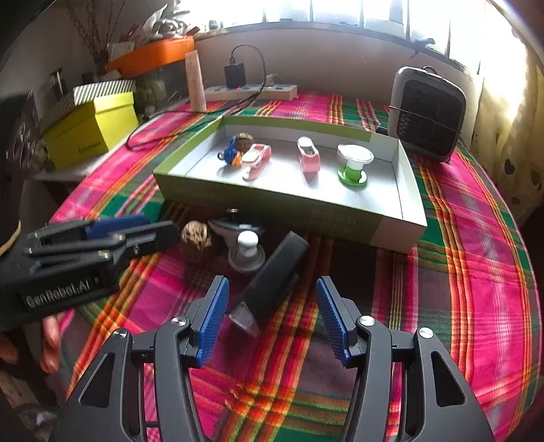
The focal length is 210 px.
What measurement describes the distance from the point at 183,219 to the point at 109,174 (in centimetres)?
21.5

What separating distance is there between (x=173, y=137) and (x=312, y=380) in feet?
1.253

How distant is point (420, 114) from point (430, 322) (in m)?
0.261

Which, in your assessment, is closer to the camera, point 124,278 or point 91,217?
point 124,278

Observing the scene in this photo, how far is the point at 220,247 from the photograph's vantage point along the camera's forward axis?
0.161 metres

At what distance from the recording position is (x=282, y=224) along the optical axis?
16.9cm

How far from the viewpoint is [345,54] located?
1.304 feet

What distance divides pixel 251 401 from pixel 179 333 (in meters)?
0.068

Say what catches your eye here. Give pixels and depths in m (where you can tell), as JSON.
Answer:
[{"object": "green-white spool", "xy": [353, 164], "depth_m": 0.189}, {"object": "green-rimmed box", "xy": [340, 218], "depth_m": 0.143}, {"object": "black bar", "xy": [275, 278], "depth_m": 0.118}, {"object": "yellow box", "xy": [92, 127]}, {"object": "orange tray", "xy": [153, 54]}, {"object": "walnut", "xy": [194, 233], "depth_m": 0.141}]

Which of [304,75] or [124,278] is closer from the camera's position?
[124,278]

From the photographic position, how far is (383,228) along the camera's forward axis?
0.448 feet

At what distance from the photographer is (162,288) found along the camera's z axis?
0.457 ft

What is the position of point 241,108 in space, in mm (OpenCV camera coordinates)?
(-59, -246, 379)

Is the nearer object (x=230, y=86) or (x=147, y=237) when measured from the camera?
(x=147, y=237)

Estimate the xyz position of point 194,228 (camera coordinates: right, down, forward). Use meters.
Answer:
(-0.055, 0.001, 0.144)

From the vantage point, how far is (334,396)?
0.088 metres

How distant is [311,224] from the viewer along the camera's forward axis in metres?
0.158

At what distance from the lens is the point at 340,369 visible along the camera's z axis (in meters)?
0.099
